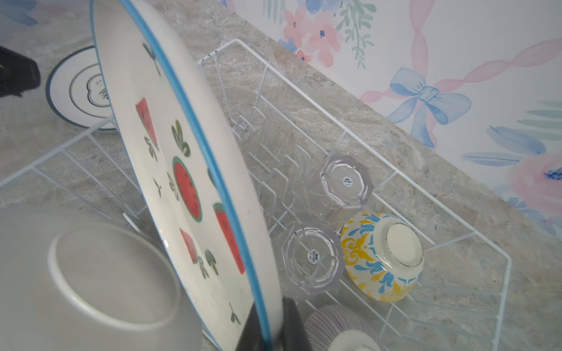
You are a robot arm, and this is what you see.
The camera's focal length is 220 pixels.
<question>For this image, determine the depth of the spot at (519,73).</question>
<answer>That's 0.364 m.</answer>
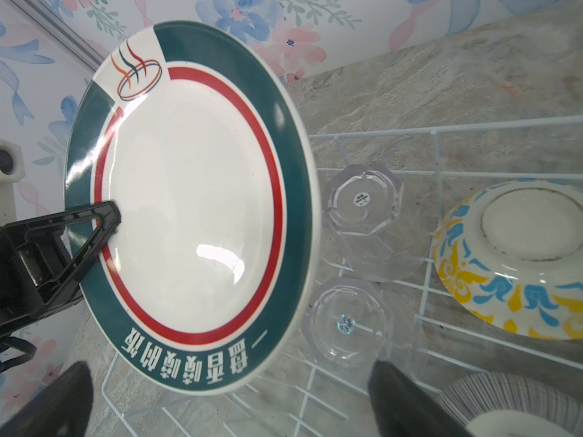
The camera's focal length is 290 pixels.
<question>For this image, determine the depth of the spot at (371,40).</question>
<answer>That's 0.475 m.</answer>
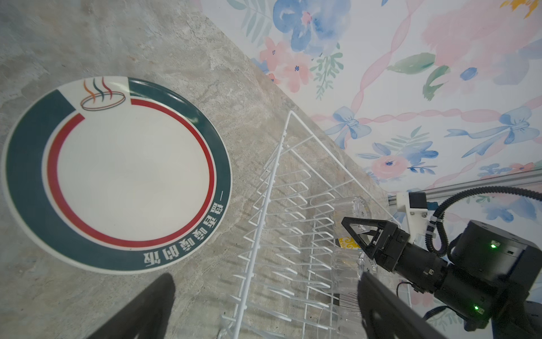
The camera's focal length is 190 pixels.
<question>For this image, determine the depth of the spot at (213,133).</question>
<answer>That's 0.276 m.</answer>
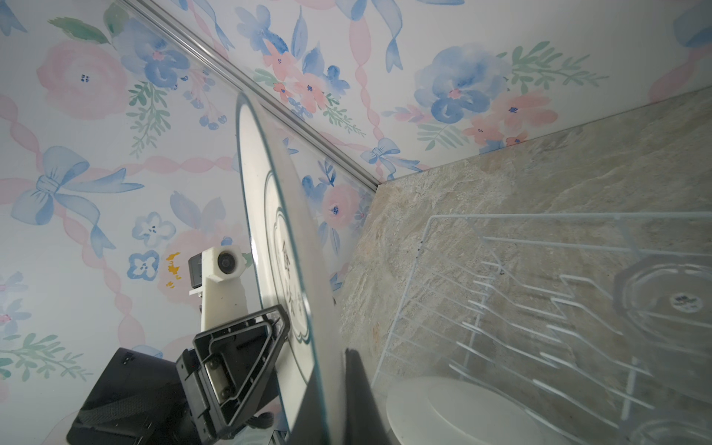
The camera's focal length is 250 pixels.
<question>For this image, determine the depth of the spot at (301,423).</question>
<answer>That's 0.062 m.</answer>
